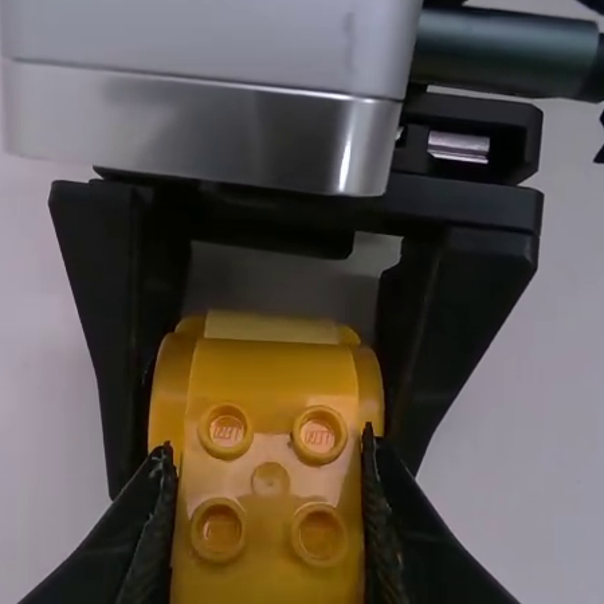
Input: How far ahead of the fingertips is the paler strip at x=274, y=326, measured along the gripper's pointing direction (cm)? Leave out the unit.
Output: 2.8
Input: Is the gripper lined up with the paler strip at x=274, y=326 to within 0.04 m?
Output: Yes
